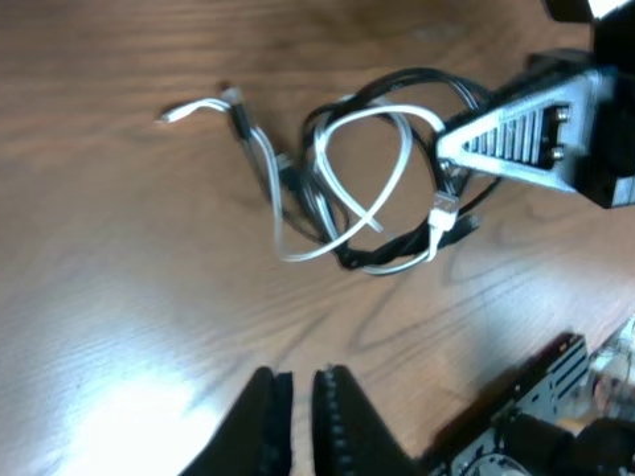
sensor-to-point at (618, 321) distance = 70.7 centimeters
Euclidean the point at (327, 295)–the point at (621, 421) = 31.8 centimeters
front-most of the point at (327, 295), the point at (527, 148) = The point at (527, 148)
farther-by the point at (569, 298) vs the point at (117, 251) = 32.6 centimeters
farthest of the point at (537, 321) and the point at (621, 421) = The point at (537, 321)
